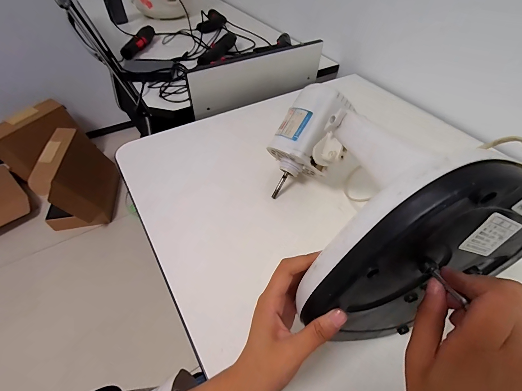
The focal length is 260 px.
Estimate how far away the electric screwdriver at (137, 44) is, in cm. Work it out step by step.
Edges: (123, 58), (153, 27)
True size across the line of sight ≈ 14.0 cm
Apparent size = √((153 − 123)² + (58 − 27)²) = 43 px
Depth = focal length × true size ÷ apparent size = 260 × 14.0 ÷ 43 = 84.7 cm
